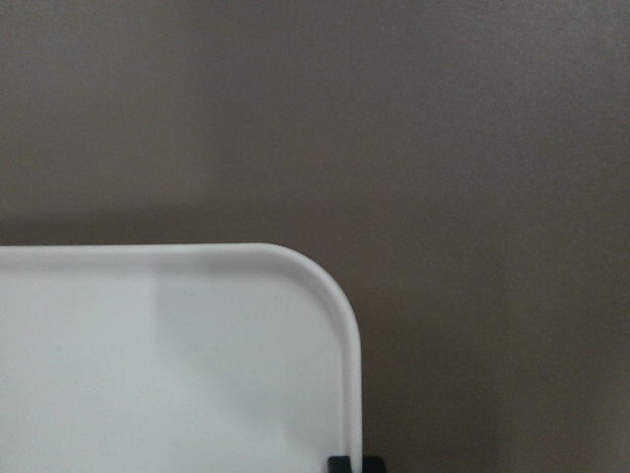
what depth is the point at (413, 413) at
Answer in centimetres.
17.5 cm

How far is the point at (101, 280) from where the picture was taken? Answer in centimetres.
18.0 cm

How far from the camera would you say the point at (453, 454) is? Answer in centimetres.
17.2 cm

